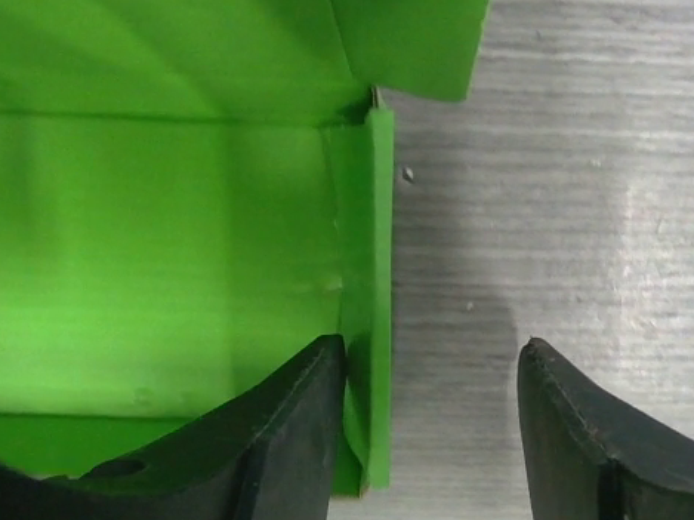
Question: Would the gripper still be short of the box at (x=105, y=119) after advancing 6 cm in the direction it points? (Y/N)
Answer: N.

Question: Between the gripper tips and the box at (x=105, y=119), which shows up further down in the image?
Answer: The gripper tips.

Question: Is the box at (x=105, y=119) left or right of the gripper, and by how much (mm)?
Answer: 73 mm to the left.

